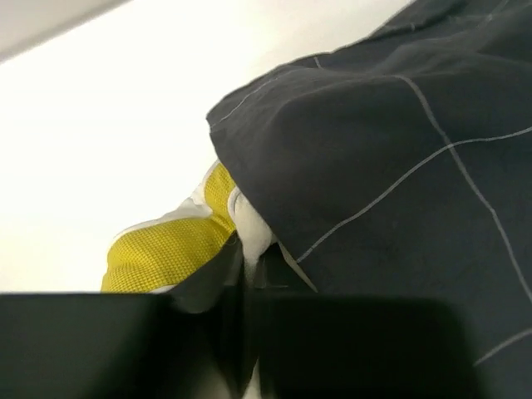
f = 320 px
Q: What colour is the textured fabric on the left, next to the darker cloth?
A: The textured fabric on the left is yellow with some white along its edges.
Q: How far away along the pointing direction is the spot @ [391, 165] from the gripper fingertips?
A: 3.3 centimeters.
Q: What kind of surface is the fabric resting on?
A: A plain white surface
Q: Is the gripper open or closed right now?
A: Closed
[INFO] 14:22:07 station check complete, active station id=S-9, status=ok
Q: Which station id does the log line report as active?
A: The active station id is S-9.
